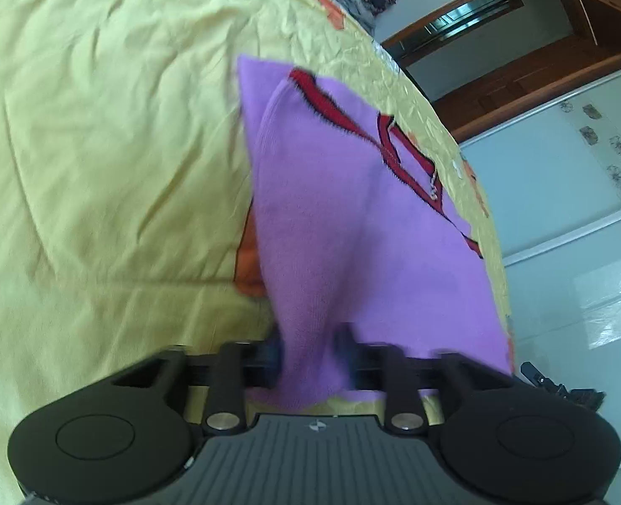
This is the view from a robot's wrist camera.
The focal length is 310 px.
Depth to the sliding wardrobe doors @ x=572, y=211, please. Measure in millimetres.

835 millimetres

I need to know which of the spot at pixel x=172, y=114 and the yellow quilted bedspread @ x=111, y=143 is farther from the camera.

The spot at pixel x=172, y=114

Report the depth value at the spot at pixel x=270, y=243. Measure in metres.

0.169 metres

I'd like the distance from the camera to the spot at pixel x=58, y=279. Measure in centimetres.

9.1 centimetres

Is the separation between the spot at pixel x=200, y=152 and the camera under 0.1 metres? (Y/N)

N

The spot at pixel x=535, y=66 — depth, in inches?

67.8 inches

